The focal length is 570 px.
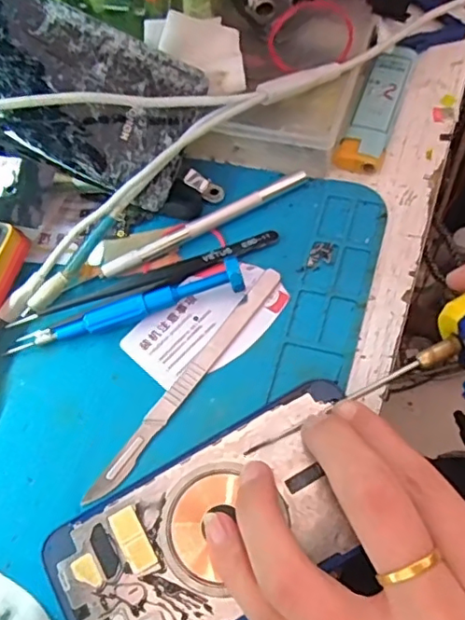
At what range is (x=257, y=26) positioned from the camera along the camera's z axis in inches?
12.43

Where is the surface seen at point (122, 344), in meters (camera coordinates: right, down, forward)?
(-0.052, 0.017, 0.269)

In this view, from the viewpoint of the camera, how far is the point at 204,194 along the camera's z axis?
30.1 centimetres

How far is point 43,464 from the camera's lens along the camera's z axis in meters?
0.249

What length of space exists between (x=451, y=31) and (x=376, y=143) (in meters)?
0.092

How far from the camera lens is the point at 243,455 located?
23.2cm

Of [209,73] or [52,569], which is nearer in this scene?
[52,569]

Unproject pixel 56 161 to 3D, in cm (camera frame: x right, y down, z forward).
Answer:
(-8.8, -7.3, 29.1)

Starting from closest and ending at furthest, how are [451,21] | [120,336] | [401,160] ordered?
1. [120,336]
2. [401,160]
3. [451,21]

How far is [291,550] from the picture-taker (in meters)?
0.180

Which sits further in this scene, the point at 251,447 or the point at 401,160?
the point at 401,160

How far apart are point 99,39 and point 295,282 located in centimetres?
14.6

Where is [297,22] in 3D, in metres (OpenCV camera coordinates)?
(0.033, -0.147, 0.315)

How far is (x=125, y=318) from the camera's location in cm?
26.7

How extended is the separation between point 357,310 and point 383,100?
0.390 feet

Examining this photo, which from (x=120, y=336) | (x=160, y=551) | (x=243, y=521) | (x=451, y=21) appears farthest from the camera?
(x=451, y=21)

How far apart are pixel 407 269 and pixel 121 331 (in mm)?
138

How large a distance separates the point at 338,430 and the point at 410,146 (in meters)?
0.174

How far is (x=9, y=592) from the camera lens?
222 millimetres

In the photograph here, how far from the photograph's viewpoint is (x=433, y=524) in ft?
0.594

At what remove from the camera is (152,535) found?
0.220m

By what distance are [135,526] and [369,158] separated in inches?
8.15
